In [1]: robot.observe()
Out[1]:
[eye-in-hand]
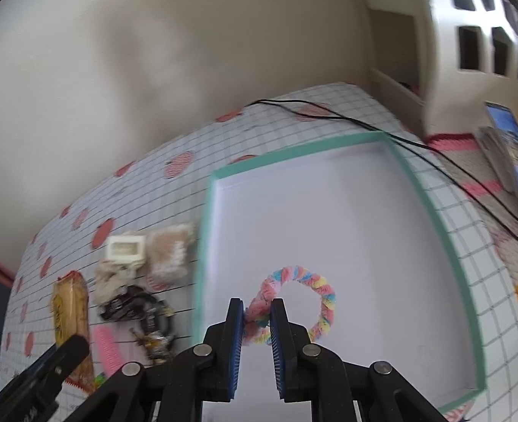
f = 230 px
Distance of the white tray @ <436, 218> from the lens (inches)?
7
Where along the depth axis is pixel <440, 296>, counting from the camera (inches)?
6
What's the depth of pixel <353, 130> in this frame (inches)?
13
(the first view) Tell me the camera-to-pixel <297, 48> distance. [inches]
17
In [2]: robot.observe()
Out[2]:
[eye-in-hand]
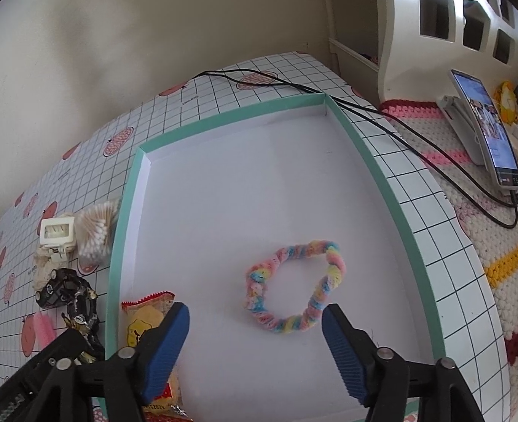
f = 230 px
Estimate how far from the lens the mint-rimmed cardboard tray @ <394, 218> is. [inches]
6
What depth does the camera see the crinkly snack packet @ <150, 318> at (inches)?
6
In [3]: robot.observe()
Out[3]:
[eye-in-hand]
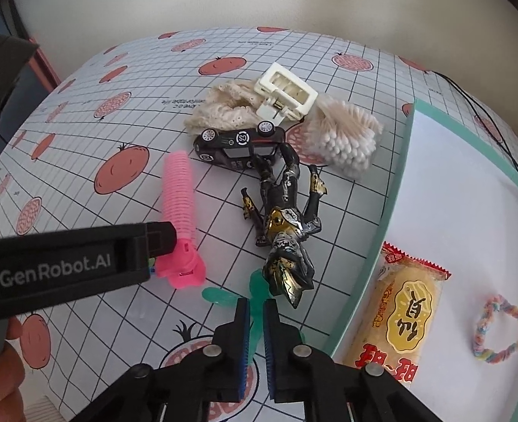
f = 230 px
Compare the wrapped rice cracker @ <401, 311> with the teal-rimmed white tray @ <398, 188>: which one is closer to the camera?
wrapped rice cracker
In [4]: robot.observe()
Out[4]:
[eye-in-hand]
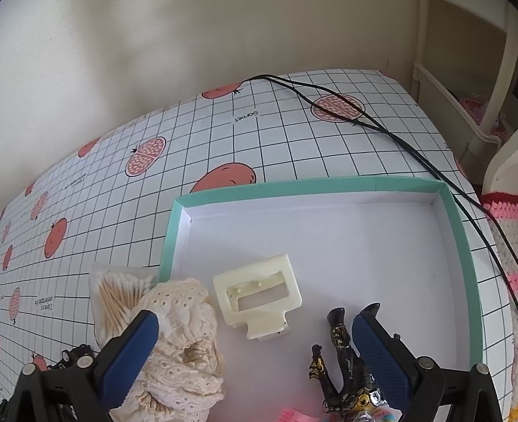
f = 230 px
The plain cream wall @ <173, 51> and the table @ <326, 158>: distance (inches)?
13
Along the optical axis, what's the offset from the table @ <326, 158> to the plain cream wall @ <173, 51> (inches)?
4
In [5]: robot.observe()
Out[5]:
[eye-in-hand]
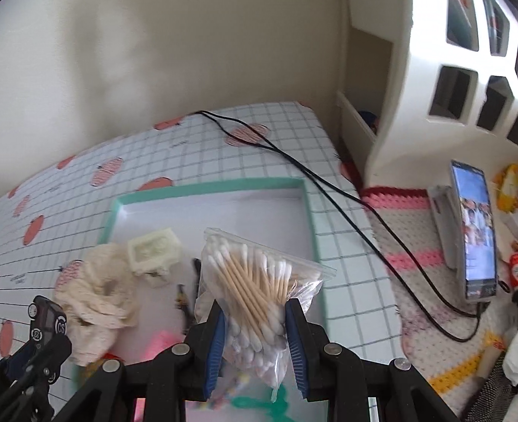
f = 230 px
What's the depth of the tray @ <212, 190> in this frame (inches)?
10
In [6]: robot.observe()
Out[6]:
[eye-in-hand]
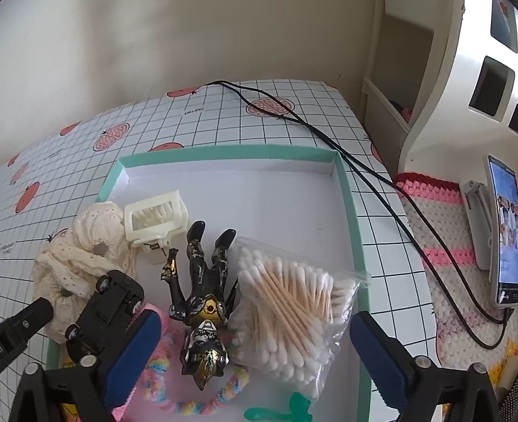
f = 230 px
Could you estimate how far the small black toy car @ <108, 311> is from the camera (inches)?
5
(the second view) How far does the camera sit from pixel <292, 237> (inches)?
7
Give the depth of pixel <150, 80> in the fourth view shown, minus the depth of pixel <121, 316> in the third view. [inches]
9
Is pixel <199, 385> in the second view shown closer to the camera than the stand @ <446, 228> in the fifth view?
Yes
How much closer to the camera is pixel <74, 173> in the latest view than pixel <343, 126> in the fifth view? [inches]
8
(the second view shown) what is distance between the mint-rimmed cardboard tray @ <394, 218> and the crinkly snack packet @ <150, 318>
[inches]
8
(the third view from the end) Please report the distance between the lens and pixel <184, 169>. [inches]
10
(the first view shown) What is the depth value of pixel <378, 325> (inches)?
6
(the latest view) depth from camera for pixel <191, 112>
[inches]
13
